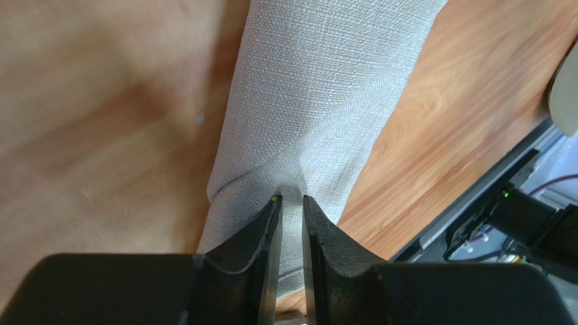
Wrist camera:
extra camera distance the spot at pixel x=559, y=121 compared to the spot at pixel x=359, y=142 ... 18.9 cm
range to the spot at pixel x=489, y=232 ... 44.6 cm
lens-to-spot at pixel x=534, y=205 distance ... 36.9 cm
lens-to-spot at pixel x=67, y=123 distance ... 8.7 cm
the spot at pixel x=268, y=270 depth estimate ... 7.9 cm
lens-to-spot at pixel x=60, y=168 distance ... 9.2 cm
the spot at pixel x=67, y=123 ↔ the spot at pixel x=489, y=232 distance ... 52.8 cm
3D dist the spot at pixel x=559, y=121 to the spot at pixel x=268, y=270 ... 42.1 cm
